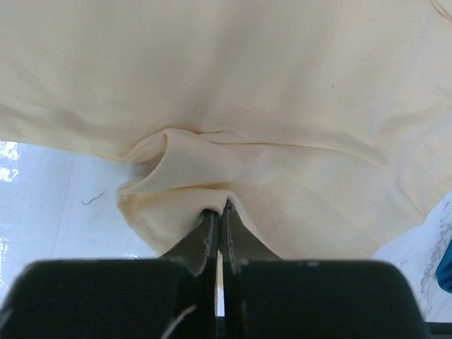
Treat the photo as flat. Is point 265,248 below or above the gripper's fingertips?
below

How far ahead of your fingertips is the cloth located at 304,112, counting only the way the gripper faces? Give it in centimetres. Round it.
5 cm

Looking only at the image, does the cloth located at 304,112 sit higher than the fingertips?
yes

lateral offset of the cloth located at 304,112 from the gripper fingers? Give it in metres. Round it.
0.05 m right

